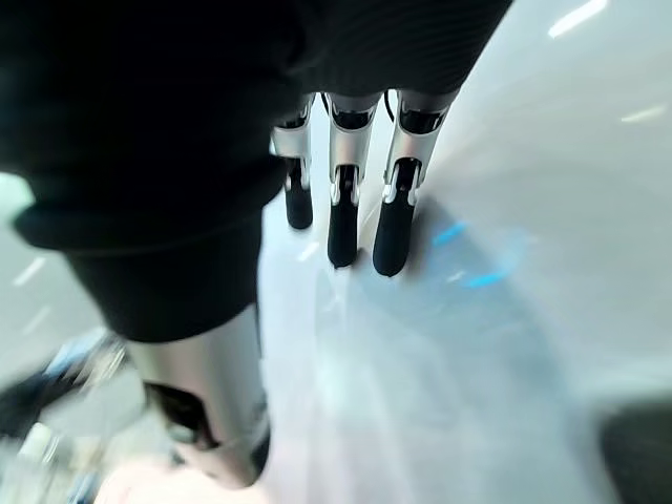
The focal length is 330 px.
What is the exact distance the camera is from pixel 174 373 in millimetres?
75

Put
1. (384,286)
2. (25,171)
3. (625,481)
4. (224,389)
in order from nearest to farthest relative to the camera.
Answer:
(25,171)
(224,389)
(625,481)
(384,286)

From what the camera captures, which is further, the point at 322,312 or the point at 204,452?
the point at 322,312

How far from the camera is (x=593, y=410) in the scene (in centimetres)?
12.3

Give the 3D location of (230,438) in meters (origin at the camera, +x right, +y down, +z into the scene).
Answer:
(-0.024, 0.046, 0.089)

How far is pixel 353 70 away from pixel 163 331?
0.072m

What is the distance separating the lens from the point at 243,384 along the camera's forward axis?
8.9 cm

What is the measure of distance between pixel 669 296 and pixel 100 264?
6.65 inches

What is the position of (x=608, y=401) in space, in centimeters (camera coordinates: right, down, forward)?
(10.5, 4.9, 12.0)

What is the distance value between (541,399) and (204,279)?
5.69 inches

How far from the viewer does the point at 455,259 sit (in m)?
0.181

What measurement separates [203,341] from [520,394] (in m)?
0.138

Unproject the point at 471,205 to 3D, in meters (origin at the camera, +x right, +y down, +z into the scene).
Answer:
(0.083, -0.034, 0.179)

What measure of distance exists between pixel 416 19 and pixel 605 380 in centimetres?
13.7

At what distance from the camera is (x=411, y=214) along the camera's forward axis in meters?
0.155

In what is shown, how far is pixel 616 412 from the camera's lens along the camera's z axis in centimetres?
11.7

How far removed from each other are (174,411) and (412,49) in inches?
3.97

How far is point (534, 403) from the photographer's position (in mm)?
139

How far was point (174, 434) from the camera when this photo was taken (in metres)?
0.084

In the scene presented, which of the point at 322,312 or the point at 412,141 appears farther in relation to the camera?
the point at 322,312

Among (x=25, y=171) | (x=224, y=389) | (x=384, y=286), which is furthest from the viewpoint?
(x=384, y=286)

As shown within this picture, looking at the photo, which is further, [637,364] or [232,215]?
[637,364]

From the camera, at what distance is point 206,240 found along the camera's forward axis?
0.206 feet
